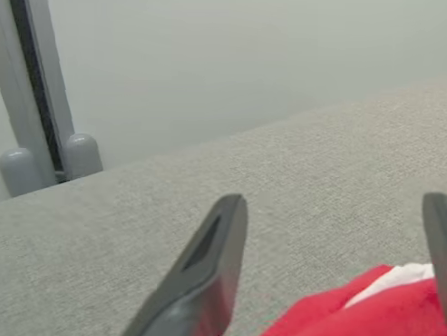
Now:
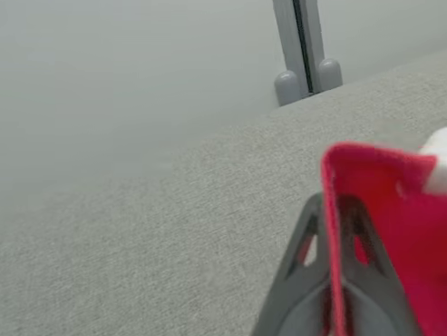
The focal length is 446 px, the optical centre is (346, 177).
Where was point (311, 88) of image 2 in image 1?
[58, 168]
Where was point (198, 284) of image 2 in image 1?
out of view
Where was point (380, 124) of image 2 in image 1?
[56, 267]
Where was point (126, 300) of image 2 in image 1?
out of view
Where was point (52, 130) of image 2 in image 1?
out of view
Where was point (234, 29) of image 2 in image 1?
out of view
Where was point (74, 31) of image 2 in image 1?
out of view
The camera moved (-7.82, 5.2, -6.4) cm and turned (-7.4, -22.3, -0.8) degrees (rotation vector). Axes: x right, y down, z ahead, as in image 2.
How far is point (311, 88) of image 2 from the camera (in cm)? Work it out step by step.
Match in image 1: (58, 168)
Lens distortion: too large to triangulate
Estimated depth ≈ 77.4 cm
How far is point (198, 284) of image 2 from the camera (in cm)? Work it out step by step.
Match in image 1: out of view, so can't triangulate
Estimated depth ≈ 23.8 cm
